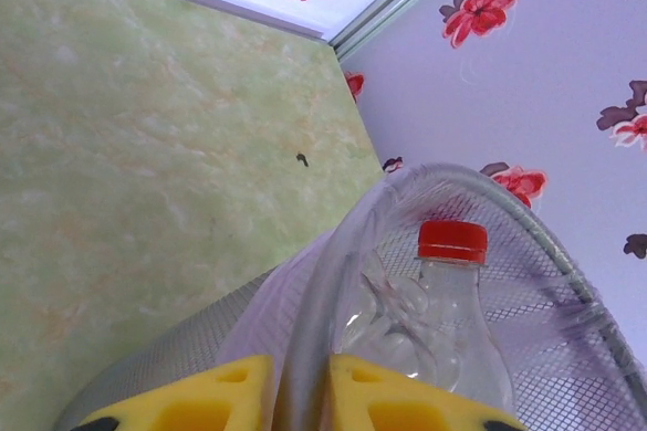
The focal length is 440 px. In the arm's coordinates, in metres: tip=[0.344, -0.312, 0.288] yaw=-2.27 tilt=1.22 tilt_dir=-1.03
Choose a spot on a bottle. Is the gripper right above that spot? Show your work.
Bottle: pixel (451, 245)
Going straight down, the gripper lands at: (298, 348)
Gap right in the picture: about 0.067 m
Gap up in the picture: about 0.048 m
Picture right, in the arm's axes = (cos(yaw), sin(yaw)) = (cos(-2.27), sin(-2.27)) = (-0.644, -0.765)
Picture up, in the arm's axes = (-sin(yaw), cos(yaw)) = (0.765, -0.644)
Move = gap right * picture right + gap up * picture up = 0.067 * (-0.644, -0.765) + 0.048 * (0.765, -0.644) = (-0.006, -0.082) m
Goal = tip + move = (0.344, -0.312) + (-0.006, -0.082) = (0.338, -0.394) m
Distance to move = sqrt((-0.006)^2 + (-0.082)^2) = 0.082 m
Lined up (within 0.02 m)? 0.082 >= 0.02, so no
